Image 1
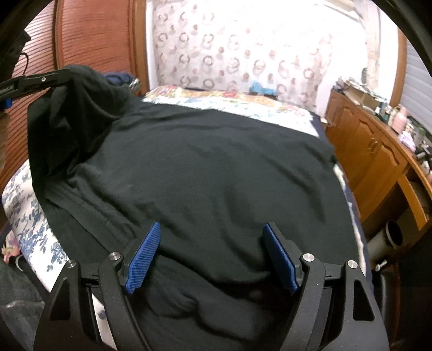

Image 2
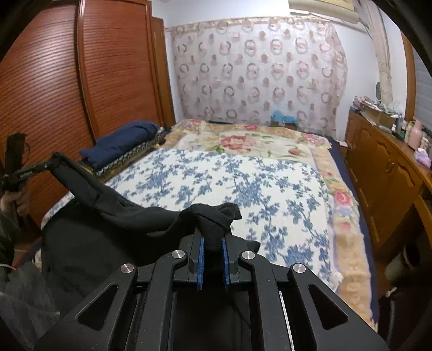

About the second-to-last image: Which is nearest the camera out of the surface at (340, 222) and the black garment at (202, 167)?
the surface at (340, 222)

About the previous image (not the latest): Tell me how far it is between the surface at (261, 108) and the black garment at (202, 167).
45.3 inches

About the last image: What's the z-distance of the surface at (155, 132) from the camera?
20.5 inches

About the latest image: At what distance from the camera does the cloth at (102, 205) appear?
7.2 inches

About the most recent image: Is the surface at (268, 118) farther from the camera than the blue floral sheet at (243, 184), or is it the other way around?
the surface at (268, 118)

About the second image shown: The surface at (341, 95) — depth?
53.4 inches

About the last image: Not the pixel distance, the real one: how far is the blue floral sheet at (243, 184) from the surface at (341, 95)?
81.6 inches

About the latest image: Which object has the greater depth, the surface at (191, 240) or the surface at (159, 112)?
the surface at (159, 112)

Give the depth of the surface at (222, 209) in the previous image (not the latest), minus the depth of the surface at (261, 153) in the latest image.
-35.0 inches

